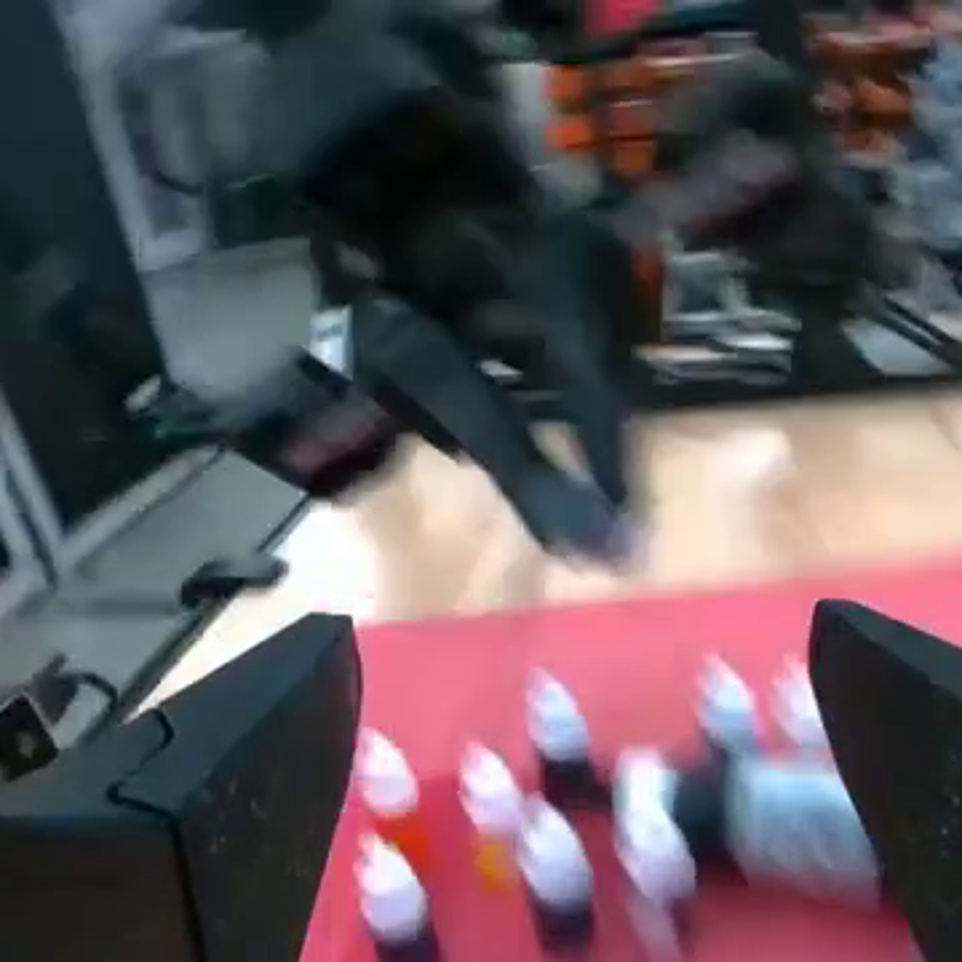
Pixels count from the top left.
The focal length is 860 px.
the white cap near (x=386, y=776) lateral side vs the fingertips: Left
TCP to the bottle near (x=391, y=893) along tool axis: 0.09 m
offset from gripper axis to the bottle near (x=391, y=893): Left by 0.04 m, down by 0.13 m
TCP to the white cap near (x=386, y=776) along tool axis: 0.13 m
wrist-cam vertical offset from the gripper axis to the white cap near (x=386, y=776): Down by 0.13 m
